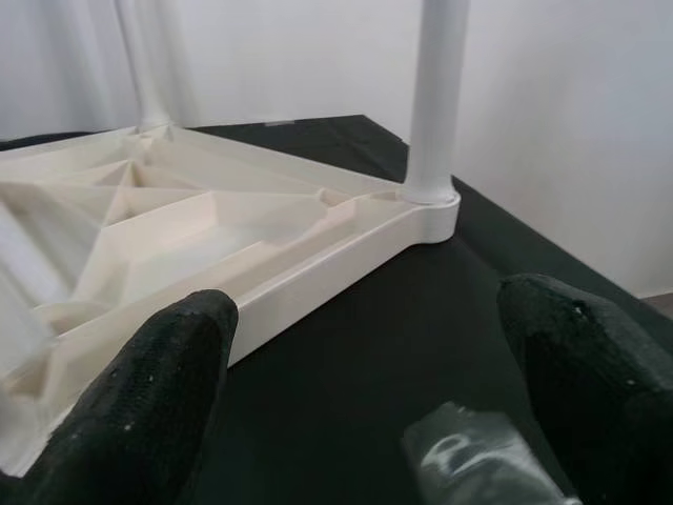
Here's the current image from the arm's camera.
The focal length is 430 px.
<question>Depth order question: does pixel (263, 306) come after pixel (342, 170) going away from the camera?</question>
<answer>No</answer>
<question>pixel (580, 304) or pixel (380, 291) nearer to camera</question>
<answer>That's pixel (580, 304).</answer>
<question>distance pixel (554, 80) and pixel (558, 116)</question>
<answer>Approximately 7.4 cm.</answer>
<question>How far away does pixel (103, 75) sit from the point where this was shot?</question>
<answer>Pixel (103, 75) sits about 61.3 cm away.</answer>
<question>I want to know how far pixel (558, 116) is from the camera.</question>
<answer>Its depth is about 86.4 cm.</answer>
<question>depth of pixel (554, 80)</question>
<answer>The depth is 82.7 cm.</answer>
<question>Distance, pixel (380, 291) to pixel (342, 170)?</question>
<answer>That's roughly 14.4 cm.</answer>
